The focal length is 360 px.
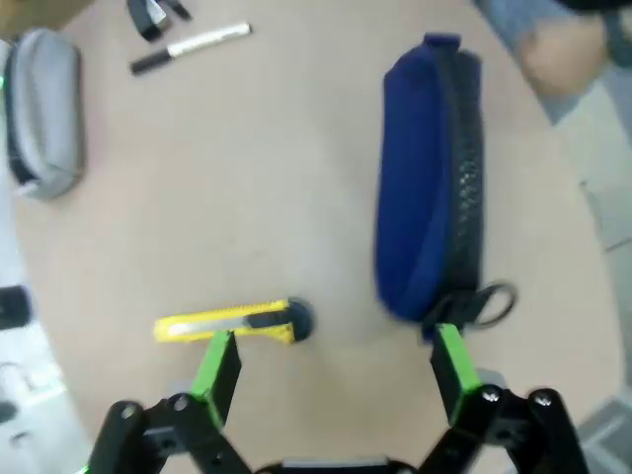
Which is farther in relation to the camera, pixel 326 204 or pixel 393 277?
pixel 326 204

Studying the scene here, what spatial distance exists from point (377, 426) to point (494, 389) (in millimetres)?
237

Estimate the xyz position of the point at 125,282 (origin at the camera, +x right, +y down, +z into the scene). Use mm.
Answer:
(-190, 40, 319)

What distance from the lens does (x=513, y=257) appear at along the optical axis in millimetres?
287

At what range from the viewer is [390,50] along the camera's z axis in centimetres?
30.4

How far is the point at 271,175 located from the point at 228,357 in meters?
0.211

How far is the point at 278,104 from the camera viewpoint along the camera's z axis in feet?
1.023

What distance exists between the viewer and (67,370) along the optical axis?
0.325 metres

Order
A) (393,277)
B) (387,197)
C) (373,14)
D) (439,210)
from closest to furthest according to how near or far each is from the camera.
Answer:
(439,210)
(393,277)
(387,197)
(373,14)

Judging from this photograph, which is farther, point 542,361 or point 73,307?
point 73,307

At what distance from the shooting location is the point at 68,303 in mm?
326

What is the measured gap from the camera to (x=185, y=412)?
0.088m

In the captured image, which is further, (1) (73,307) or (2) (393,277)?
(1) (73,307)

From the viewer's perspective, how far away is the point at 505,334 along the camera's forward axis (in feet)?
0.934

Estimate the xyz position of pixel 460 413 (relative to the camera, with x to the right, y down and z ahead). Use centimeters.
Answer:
(4.3, 5.0, 9.2)

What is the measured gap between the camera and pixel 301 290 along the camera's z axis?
11.91 inches

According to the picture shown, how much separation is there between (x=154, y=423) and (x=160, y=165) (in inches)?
11.37

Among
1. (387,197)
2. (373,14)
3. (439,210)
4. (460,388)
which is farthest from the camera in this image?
(373,14)

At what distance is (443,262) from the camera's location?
0.206 meters

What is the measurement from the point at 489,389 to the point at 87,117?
0.440m

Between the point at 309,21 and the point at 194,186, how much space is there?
202 millimetres

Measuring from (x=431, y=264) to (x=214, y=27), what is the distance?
323 mm

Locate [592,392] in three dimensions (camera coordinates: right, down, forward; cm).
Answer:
(29.3, 15.9, 27.3)
